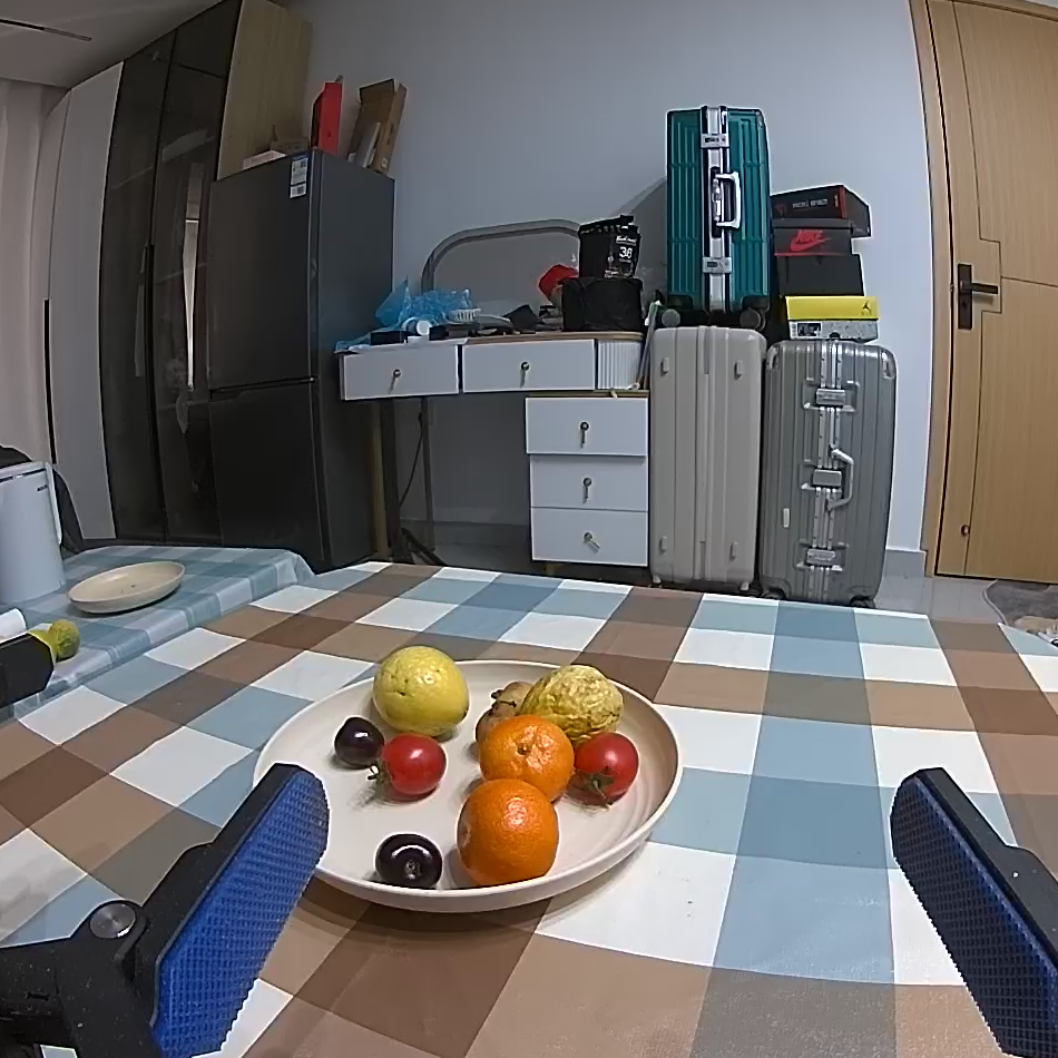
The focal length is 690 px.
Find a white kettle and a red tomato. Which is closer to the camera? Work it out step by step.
White kettle: at (30, 526), depth ≈ 84.7 cm
Red tomato: at (606, 762), depth ≈ 30.0 cm
Comparison: 30.0 < 84.7
Closer to the camera: red tomato
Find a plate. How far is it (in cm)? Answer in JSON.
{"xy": [129, 586], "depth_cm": 86.6}
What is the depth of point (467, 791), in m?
0.313
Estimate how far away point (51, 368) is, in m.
2.415
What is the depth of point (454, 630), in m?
0.525
